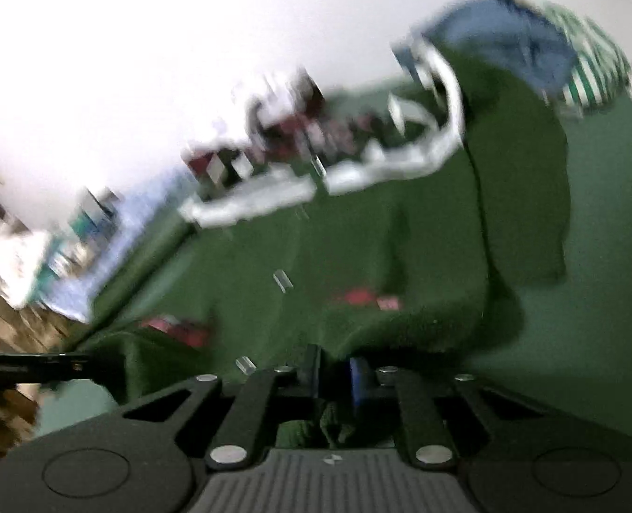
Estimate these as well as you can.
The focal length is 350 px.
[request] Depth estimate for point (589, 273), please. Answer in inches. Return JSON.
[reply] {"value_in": 7.6}
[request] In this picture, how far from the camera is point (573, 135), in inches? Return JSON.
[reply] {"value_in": 11.6}
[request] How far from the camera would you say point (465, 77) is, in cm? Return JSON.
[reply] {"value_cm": 31.9}
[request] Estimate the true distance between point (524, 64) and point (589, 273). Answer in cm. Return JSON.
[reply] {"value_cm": 30.2}
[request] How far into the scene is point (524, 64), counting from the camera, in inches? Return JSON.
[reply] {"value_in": 13.2}
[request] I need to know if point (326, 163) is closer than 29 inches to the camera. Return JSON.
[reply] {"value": true}
